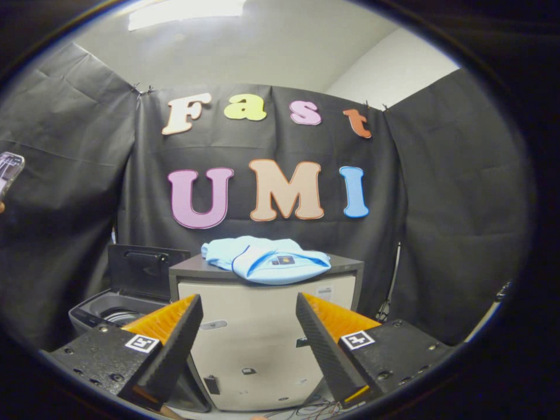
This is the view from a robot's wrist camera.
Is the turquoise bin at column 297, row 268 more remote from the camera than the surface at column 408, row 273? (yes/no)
Not in view.
